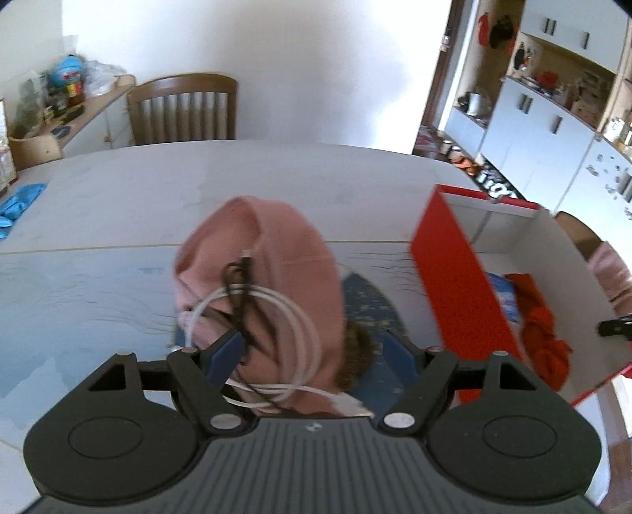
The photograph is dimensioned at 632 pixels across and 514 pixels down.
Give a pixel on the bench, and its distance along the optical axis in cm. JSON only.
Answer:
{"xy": [98, 206], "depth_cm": 39.3}

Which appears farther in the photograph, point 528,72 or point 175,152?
point 528,72

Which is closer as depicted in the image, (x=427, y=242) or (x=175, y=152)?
(x=427, y=242)

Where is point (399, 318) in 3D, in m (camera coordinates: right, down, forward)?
(0.097, 0.062, 0.320)

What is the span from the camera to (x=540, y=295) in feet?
1.023

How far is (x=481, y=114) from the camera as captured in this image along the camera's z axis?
2.236 metres

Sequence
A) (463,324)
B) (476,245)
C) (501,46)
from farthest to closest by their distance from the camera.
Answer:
(501,46) > (476,245) > (463,324)

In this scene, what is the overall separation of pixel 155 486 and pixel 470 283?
0.278 meters

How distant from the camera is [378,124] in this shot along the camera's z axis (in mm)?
1236

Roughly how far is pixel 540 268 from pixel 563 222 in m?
0.396

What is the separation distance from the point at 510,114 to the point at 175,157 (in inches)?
97.35

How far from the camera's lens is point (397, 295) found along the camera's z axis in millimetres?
342

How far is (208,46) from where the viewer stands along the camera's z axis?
0.860 m

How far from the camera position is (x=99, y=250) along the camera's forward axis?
333 millimetres

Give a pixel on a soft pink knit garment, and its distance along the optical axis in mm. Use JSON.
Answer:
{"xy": [268, 253], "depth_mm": 233}

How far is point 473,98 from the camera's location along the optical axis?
87.76 inches

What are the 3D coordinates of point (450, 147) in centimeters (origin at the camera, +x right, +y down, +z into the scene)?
(128.0, -107.2, 238.4)

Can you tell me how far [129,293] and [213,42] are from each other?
41.38 inches

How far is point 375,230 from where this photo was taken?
41.7cm
